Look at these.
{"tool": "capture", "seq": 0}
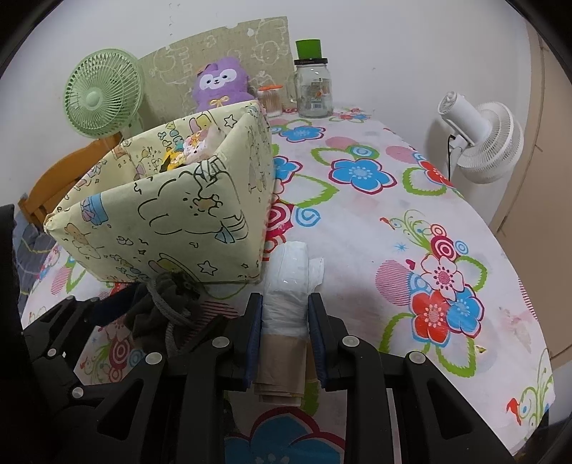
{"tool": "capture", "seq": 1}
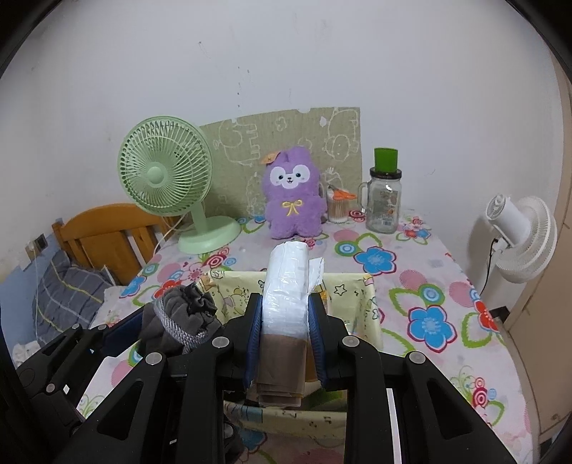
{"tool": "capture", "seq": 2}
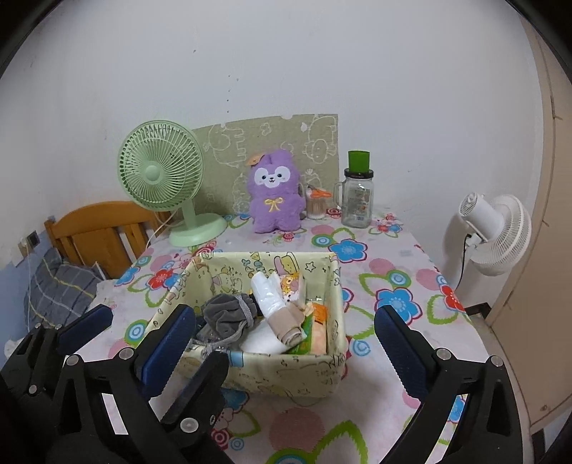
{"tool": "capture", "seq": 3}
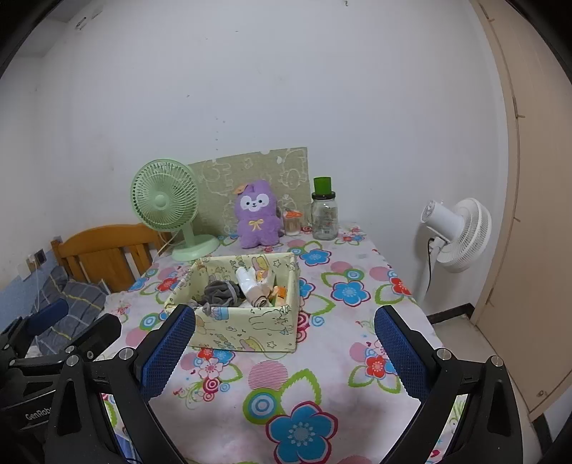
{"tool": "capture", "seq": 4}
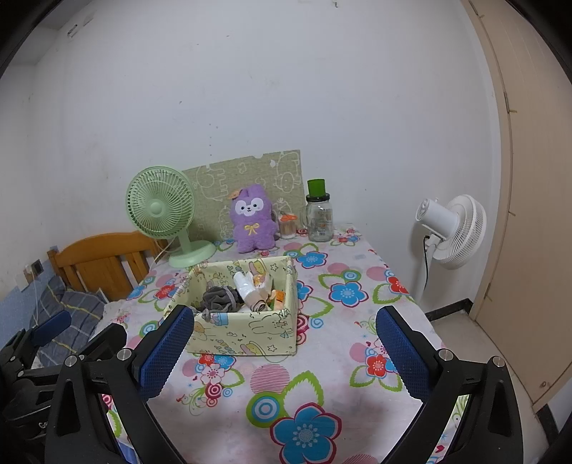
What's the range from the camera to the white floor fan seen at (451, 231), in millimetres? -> 606
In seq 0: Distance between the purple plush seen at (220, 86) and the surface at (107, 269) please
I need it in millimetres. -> 437
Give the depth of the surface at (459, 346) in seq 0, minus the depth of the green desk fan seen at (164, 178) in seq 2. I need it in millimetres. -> -296
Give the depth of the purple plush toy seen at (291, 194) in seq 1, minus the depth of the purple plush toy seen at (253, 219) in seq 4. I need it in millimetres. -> -193
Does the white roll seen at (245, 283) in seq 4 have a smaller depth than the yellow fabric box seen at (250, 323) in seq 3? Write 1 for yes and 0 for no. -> 0
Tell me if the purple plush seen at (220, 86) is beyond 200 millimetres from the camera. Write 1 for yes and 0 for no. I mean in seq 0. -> 1
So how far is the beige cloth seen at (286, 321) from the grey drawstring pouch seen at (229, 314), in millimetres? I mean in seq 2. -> 59
